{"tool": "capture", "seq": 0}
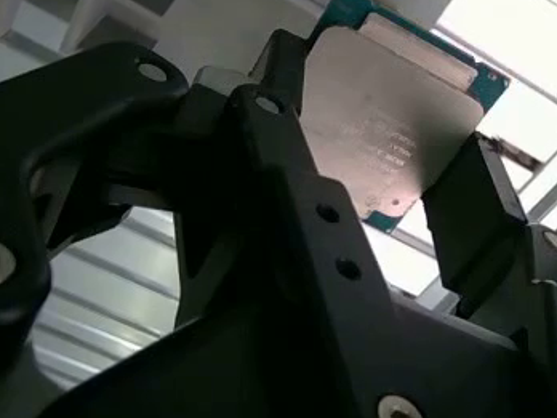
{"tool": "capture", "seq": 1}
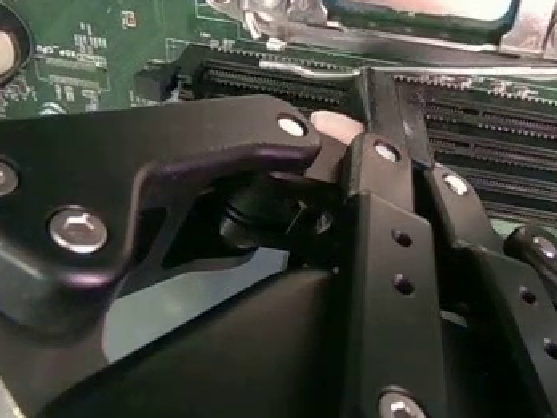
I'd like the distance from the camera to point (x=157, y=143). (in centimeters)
Roughly 9.1cm
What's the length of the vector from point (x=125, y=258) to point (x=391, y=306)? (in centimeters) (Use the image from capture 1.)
Roughly 3.2cm
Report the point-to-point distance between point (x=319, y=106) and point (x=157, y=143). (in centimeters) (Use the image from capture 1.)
Roughly 8.0cm
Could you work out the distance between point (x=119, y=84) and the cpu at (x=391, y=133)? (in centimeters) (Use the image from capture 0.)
Roughly 6.8cm
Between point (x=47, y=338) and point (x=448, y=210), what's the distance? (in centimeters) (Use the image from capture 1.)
Roughly 7.1cm
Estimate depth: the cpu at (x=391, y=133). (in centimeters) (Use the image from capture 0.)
Roughly 14.4cm
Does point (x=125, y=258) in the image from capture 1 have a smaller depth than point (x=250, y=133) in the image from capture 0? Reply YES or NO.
YES
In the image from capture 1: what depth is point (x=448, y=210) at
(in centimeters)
Roughly 11.4cm
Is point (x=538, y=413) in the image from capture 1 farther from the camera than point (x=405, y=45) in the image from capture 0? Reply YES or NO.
NO
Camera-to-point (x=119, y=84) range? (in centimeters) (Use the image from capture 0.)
Roughly 9.8cm
